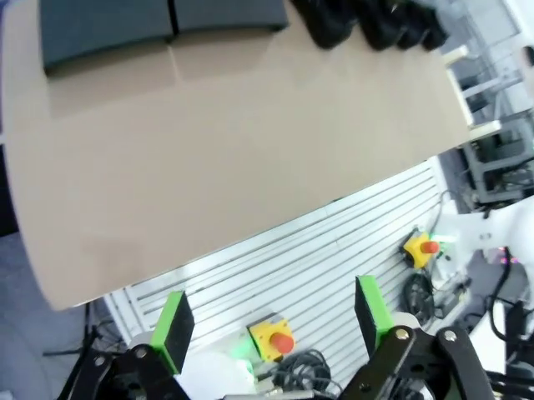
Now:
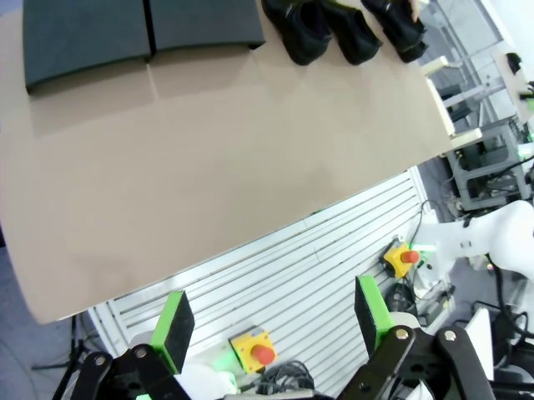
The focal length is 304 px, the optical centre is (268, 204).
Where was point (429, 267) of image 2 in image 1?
[447, 258]
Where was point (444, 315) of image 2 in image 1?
[459, 308]
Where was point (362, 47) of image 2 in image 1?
[385, 33]
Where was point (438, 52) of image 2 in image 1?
[458, 42]
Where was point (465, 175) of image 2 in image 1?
[482, 167]
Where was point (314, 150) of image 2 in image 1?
[338, 135]
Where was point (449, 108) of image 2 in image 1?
[467, 99]
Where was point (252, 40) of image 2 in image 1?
[276, 22]
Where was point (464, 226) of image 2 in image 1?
[484, 217]
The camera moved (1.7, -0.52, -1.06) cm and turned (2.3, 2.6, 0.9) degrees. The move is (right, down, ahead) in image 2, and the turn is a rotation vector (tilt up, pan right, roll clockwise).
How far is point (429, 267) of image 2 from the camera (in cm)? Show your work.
Same point in image 1: (447, 258)
Lens distortion: too large to triangulate
Estimated depth ≈ 86.2 cm
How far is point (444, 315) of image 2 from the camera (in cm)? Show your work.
Same point in image 1: (459, 308)
Lens distortion: too large to triangulate
Estimated depth ≈ 93.2 cm
